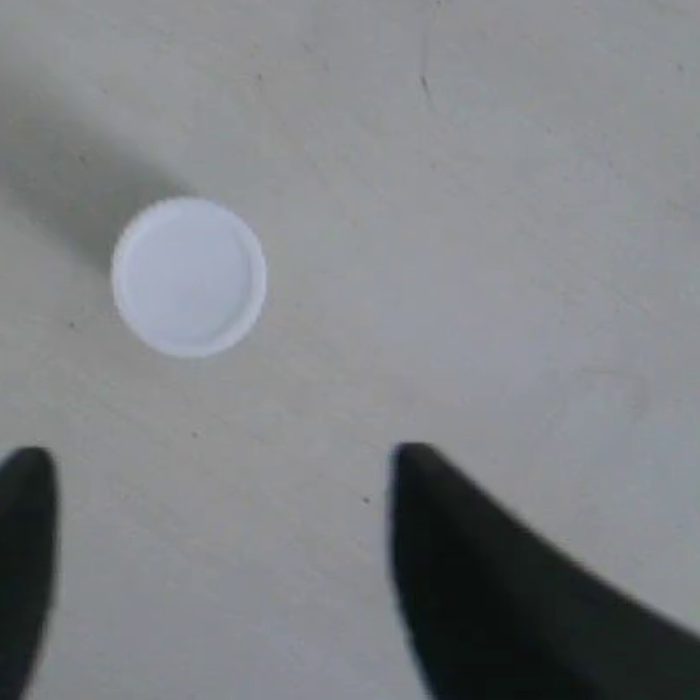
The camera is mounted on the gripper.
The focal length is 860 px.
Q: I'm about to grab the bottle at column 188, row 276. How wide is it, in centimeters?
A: 4 cm
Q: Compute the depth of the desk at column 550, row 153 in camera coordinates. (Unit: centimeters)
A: 27 cm
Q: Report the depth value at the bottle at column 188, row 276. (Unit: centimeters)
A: 20 cm
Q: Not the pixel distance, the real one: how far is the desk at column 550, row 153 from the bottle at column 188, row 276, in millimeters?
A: 133 mm
